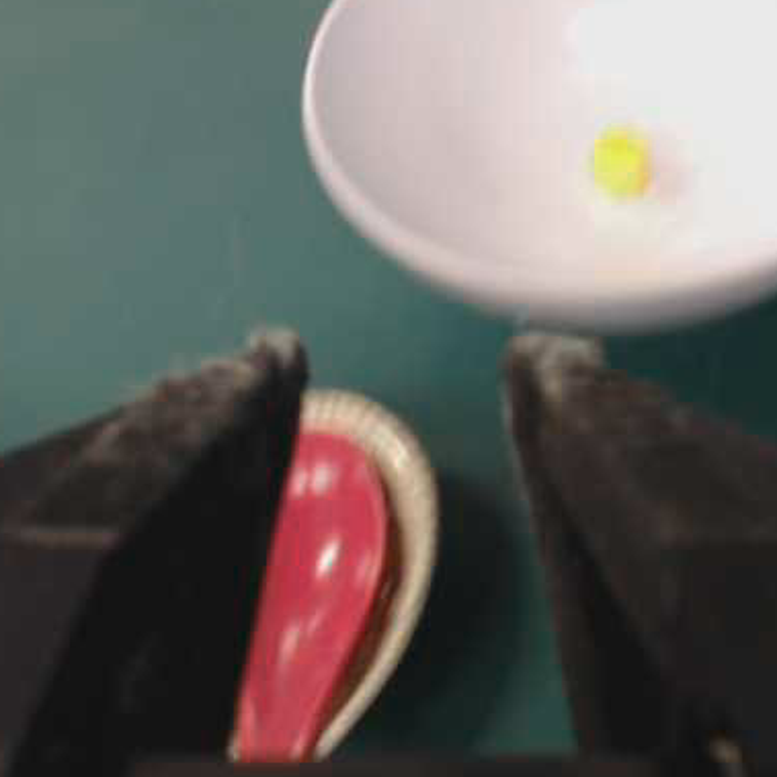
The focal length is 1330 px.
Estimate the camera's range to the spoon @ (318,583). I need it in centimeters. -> Approximately 29 centimeters.
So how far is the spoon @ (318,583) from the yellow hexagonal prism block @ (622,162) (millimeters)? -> Approximately 137 millimeters.
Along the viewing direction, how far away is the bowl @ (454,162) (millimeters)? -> Approximately 358 millimeters.
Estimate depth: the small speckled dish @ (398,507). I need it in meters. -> Approximately 0.30 meters.
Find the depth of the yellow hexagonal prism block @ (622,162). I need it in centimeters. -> Approximately 35 centimeters.
